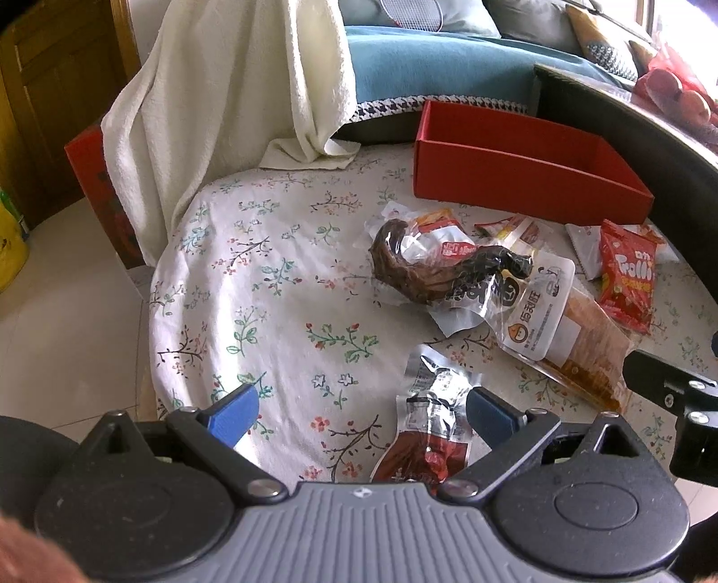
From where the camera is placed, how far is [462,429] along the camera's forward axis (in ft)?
0.577

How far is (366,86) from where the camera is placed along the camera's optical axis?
0.353 meters

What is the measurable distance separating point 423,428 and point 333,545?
133 millimetres

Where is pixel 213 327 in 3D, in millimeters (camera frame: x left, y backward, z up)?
(107, -226, -11)

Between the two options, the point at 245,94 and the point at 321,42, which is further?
the point at 245,94

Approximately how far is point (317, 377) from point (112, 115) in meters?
0.406

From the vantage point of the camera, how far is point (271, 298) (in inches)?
9.82

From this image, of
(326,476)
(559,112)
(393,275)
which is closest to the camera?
(326,476)

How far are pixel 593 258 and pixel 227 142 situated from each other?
440 millimetres

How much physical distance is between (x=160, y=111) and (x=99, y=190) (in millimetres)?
153

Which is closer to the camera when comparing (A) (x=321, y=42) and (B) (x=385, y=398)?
(B) (x=385, y=398)

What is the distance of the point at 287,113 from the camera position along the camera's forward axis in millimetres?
363

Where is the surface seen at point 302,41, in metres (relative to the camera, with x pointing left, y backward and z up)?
(0.068, -0.288, 0.314)

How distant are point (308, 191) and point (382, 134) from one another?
169 mm

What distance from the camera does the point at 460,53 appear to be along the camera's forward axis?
368 millimetres

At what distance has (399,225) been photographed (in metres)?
0.248

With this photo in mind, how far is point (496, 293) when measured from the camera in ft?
0.696

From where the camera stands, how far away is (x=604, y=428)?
0.074 m

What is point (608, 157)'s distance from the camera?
32.5 centimetres

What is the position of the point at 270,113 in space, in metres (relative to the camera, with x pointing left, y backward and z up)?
(0.113, -0.356, 0.251)

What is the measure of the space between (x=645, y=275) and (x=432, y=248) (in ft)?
0.704

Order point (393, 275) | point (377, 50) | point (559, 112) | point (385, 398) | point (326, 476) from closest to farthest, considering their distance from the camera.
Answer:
point (326, 476) → point (385, 398) → point (393, 275) → point (377, 50) → point (559, 112)

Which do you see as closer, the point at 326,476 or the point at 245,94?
the point at 326,476
